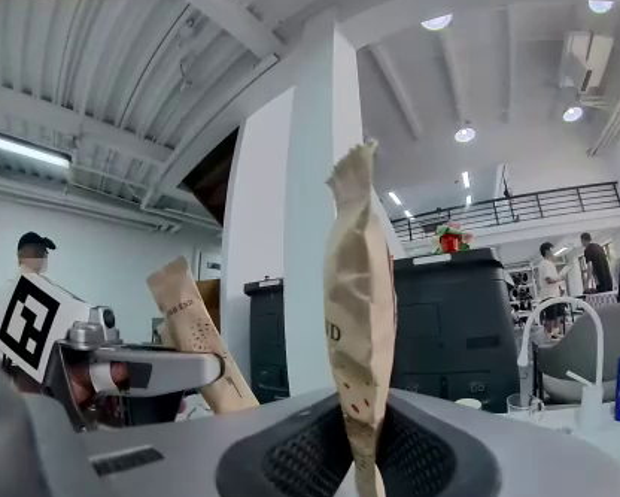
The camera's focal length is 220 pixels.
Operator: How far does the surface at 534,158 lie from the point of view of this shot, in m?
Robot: 3.770 m
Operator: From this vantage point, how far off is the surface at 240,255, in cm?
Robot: 151.5 cm
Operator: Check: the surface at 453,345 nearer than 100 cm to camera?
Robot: Yes
